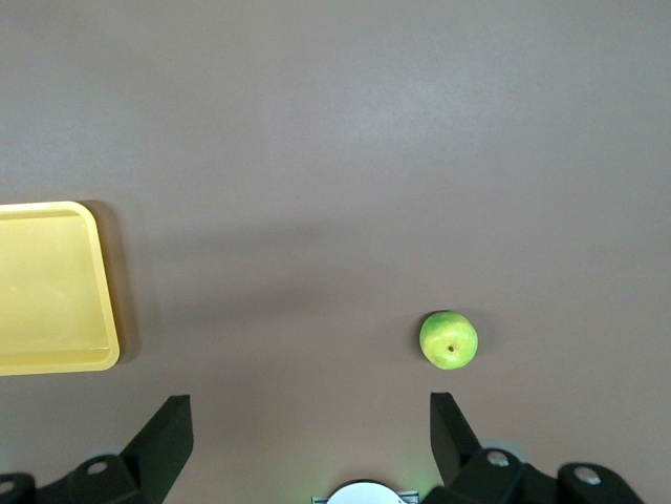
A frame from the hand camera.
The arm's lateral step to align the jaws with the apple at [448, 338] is 0.169 m right.
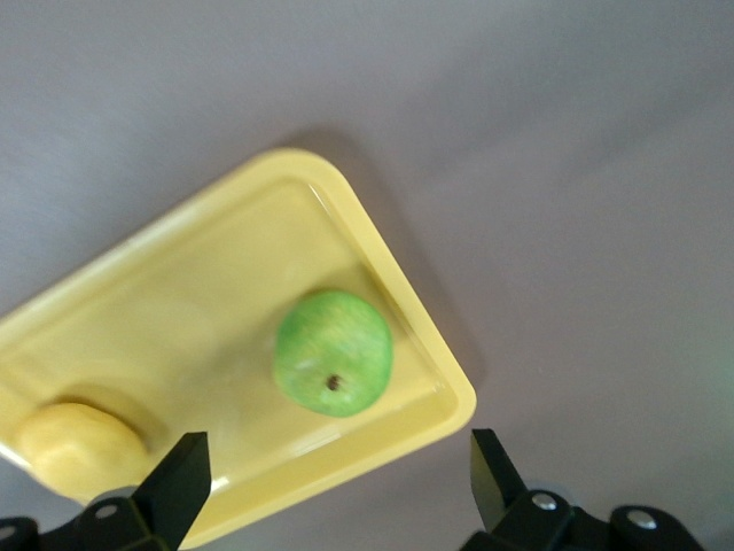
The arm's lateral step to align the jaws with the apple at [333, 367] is 0.010 m left.
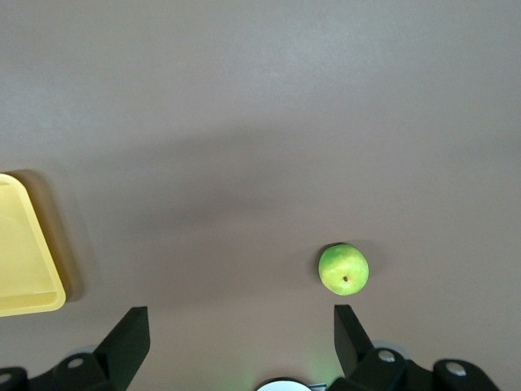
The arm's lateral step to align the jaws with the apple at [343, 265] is 0.144 m right.
